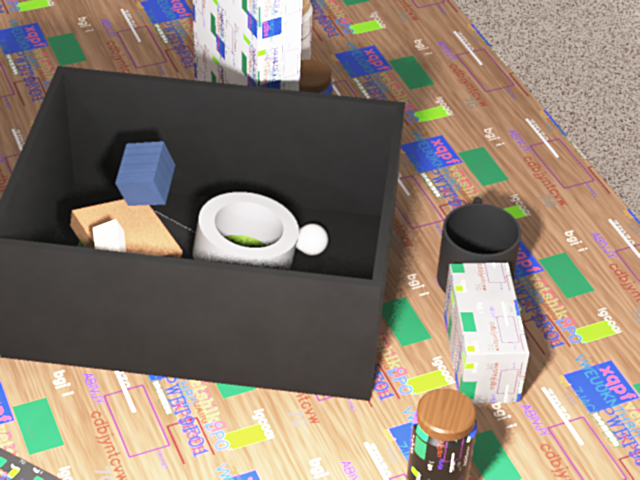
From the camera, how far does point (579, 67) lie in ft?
10.332

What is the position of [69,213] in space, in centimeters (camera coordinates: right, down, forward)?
(-29.8, -3.2, 177.4)

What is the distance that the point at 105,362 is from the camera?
1.590 metres

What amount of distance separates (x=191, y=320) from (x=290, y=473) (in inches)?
7.30

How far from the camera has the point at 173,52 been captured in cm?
202.3

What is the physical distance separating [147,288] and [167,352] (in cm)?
9.4

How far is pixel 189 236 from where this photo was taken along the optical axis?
174.0 cm

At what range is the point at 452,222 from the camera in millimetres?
1701

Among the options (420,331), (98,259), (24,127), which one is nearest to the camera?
(98,259)

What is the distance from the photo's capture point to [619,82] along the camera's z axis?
3116 millimetres

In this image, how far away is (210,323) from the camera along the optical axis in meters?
1.529

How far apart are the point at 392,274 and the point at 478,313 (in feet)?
0.578

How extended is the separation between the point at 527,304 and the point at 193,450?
427mm

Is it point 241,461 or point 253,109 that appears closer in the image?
point 241,461

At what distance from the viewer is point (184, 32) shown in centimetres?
205.8

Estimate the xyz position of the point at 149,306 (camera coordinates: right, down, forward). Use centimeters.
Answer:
(-17.4, 6.8, 152.3)
